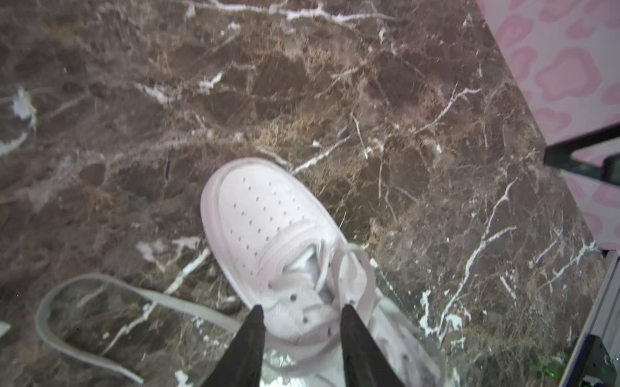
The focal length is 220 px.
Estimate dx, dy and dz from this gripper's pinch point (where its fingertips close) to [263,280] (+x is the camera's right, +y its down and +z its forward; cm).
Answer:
(-2.2, -0.1, 3.9)

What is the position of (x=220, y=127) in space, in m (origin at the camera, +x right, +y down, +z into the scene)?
(-0.077, -0.058, 0.205)

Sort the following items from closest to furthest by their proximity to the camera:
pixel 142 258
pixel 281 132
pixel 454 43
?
pixel 142 258
pixel 281 132
pixel 454 43

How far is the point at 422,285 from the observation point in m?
0.255

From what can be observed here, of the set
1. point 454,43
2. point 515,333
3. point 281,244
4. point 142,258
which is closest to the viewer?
point 281,244

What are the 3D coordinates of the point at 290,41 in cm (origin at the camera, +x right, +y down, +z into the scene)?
(-1.2, -16.5, 25.2)

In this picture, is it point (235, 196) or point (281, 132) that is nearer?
point (235, 196)

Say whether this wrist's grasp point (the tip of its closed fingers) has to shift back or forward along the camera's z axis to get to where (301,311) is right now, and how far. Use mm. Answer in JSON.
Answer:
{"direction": "forward", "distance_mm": 32}

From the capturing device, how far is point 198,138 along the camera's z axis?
0.197 m

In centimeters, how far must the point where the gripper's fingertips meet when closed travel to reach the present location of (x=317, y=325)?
3.7

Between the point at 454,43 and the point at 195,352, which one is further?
the point at 454,43

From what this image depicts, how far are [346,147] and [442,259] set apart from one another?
0.593 feet

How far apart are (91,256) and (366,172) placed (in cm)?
25.8

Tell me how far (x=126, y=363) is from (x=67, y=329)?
0.044 m

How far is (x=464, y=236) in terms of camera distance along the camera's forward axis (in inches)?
11.62

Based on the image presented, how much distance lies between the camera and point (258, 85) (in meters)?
0.228

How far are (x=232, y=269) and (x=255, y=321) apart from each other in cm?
7.2

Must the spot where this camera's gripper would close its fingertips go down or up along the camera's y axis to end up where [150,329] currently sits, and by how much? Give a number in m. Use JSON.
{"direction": "down", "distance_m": 0.044}

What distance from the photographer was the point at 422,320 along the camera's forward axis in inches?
9.70

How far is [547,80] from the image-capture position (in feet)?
1.434

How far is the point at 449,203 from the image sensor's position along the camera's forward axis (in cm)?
29.7

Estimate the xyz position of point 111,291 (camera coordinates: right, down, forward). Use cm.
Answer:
(-13.7, 6.7, 15.6)

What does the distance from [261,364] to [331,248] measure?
81mm

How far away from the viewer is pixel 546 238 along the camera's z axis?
364mm

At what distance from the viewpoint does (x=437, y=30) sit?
0.362 m

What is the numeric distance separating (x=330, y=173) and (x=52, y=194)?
22.7 cm

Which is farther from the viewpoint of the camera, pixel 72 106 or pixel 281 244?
pixel 72 106
